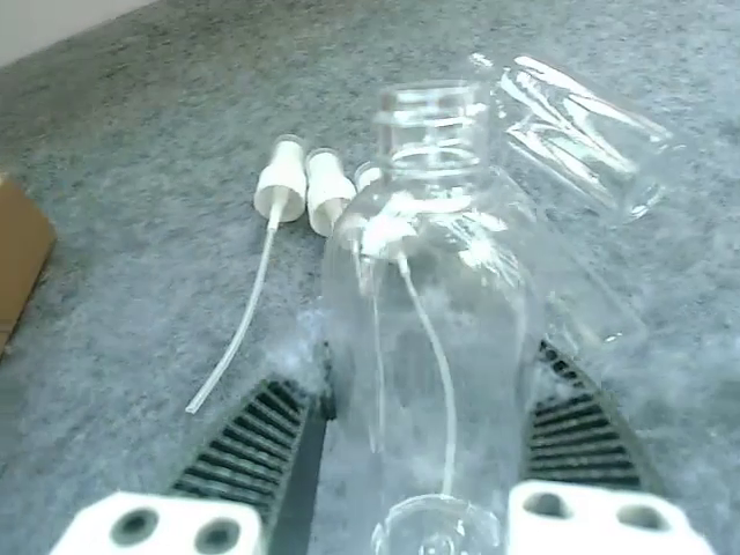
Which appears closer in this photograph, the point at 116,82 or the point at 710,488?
the point at 710,488

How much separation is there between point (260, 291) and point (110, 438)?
77 millimetres

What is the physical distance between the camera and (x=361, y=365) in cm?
11.0

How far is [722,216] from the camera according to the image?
0.716 feet

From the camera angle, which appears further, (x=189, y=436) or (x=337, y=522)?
(x=189, y=436)

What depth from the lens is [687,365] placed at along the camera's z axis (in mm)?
183

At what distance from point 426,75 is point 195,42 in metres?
0.16

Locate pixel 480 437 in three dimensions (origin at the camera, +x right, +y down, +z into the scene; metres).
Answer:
(0.023, 0.033, 0.109)

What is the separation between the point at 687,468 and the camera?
16.5 centimetres

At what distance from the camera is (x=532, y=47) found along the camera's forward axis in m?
0.30

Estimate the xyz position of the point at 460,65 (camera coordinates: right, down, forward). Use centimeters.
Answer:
(5.2, -12.0, 29.6)

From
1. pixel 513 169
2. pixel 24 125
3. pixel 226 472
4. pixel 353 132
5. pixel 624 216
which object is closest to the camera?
pixel 226 472

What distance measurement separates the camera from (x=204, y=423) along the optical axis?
7.48 inches

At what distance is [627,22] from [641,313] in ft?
0.66

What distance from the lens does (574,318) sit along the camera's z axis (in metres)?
0.20

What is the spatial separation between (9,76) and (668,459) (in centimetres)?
42.2

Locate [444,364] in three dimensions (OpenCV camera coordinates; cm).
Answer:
(1.5, 1.8, 10.5)

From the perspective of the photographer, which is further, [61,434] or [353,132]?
[353,132]

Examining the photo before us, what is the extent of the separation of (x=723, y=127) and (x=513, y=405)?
21.9 centimetres

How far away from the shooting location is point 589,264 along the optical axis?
21.2 centimetres

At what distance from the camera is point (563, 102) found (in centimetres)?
27.0

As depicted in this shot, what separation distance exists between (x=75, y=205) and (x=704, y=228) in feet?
0.95

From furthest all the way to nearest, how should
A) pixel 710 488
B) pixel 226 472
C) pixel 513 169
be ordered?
pixel 513 169, pixel 710 488, pixel 226 472
